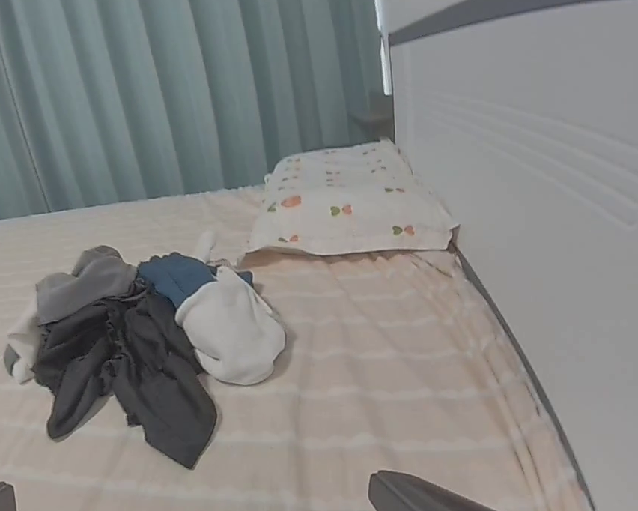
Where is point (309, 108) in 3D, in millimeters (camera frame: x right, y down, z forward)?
(-18, -620, 1645)

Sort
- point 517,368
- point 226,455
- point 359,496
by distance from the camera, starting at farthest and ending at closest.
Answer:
point 517,368, point 226,455, point 359,496

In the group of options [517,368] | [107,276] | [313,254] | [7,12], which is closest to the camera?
[517,368]

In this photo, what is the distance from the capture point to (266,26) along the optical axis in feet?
4.82

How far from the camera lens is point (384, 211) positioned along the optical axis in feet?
2.67

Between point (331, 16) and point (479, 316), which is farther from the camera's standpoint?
point (331, 16)

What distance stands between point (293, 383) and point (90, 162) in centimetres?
169.0

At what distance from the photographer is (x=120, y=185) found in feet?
5.61

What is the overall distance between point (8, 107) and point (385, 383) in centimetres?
210.6

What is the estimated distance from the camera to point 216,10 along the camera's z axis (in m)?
1.41

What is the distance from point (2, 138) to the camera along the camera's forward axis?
154.8cm

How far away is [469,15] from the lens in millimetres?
576

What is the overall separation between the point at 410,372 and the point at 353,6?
146.8 cm

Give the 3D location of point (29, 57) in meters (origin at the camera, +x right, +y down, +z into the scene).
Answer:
(-1.288, -1.007, 1.398)

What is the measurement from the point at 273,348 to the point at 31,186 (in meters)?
1.92

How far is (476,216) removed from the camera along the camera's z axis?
2.152 feet

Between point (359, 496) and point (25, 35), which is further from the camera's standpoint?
point (25, 35)

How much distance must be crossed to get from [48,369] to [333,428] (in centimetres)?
42.1

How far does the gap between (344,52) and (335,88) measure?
0.15m

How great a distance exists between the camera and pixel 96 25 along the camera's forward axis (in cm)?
138.0

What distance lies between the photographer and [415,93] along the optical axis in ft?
3.21

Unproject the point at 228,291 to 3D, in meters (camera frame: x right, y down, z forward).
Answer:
(-0.123, 0.049, 0.529)
